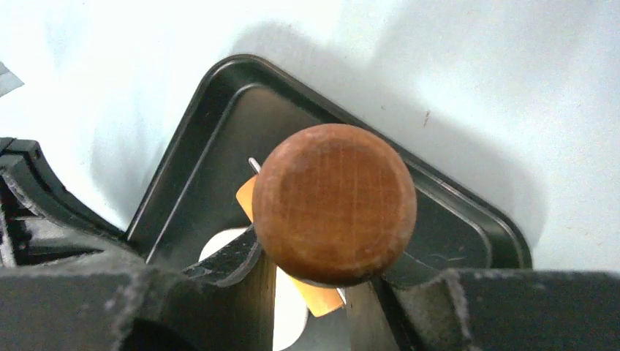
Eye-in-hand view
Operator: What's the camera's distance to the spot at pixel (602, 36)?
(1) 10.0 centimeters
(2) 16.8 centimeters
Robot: (2)
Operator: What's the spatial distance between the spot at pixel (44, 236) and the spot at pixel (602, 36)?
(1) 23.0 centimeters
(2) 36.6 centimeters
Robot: (2)
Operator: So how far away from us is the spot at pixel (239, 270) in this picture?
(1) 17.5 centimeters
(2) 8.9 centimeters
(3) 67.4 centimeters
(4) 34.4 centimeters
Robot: (2)
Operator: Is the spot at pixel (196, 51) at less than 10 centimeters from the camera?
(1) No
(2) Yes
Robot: (1)
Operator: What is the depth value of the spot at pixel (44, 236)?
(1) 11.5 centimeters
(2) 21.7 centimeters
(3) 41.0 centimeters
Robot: (2)
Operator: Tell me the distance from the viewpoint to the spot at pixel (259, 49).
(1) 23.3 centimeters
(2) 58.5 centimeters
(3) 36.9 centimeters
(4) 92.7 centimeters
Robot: (1)
